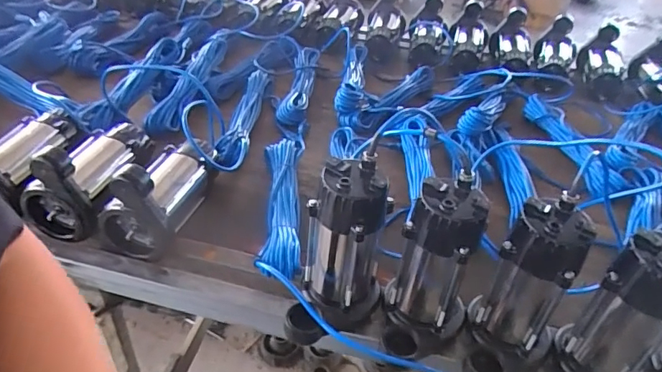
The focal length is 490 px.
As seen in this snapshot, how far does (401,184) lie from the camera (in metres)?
0.97

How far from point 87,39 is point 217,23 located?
14.34 inches

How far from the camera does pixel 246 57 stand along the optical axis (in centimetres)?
133.1

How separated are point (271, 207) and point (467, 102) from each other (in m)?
0.59

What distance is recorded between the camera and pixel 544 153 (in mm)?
1025

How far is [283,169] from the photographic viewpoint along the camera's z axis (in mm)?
929

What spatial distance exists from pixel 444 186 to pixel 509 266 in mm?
133

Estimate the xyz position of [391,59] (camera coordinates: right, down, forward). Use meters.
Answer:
(0.171, -0.356, 1.375)

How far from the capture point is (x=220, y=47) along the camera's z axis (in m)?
1.23

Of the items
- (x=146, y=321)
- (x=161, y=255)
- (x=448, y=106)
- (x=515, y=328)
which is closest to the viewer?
(x=515, y=328)

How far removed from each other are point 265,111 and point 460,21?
0.69 m

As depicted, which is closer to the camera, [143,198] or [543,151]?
[143,198]

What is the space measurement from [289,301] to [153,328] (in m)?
0.97

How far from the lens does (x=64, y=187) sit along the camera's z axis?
0.74 m

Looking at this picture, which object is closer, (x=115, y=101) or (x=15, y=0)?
(x=115, y=101)

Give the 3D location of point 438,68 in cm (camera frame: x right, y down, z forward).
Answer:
(29.5, -32.3, 134.1)

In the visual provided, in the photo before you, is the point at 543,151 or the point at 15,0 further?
the point at 15,0

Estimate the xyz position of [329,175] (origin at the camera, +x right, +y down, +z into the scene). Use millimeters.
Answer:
(-1, -13, 613)

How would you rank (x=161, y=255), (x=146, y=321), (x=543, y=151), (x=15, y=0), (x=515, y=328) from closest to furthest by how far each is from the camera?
(x=515, y=328)
(x=161, y=255)
(x=543, y=151)
(x=15, y=0)
(x=146, y=321)

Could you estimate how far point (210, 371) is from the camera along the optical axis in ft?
4.62

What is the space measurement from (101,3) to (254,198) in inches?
34.98

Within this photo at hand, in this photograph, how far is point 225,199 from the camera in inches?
37.42

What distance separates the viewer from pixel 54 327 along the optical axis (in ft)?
1.03
